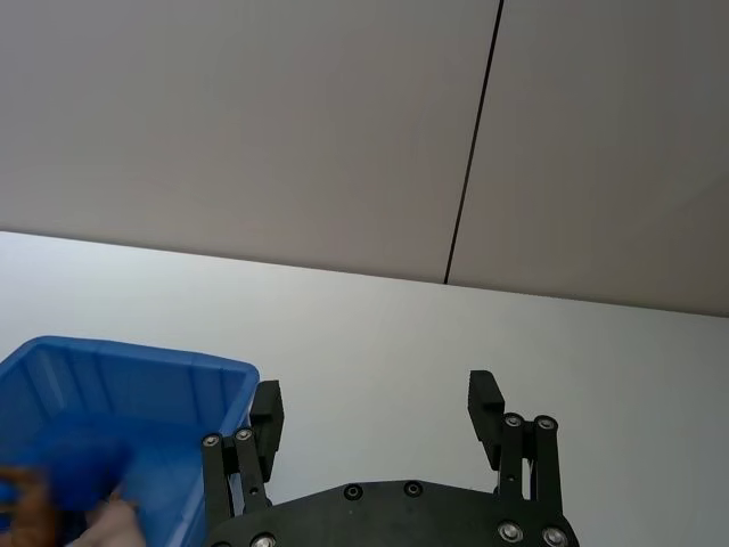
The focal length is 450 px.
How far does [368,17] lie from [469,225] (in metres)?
0.256

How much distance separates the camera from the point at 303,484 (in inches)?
13.26

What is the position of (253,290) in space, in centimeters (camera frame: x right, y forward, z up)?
(-13.1, 54.0, -1.9)

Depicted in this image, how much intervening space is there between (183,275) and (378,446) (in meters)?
0.327

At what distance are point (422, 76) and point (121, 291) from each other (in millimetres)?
412

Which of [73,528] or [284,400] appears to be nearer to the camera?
[73,528]

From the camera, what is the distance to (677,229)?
1.722ft

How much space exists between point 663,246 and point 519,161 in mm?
212

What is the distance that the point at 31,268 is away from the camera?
0.534 metres

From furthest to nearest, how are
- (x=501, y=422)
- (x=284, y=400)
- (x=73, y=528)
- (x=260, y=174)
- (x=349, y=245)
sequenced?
(x=349, y=245) > (x=260, y=174) > (x=284, y=400) > (x=73, y=528) > (x=501, y=422)

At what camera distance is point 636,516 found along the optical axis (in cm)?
33.9

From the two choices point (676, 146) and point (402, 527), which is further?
point (676, 146)

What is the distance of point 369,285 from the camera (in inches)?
22.44

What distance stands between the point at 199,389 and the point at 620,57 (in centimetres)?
49.4

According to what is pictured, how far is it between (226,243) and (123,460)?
319 millimetres

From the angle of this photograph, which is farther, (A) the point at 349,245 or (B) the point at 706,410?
(A) the point at 349,245

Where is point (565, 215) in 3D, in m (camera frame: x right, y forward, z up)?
(0.241, 0.532, 0.069)

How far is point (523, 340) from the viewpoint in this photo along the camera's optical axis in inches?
19.98

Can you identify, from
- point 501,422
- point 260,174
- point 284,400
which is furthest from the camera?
point 260,174

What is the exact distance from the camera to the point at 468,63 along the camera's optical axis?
457mm

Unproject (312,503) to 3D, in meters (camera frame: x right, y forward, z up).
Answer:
(-0.013, 0.115, -0.059)

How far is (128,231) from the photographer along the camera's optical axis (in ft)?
1.962

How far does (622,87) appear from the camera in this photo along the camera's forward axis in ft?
1.485
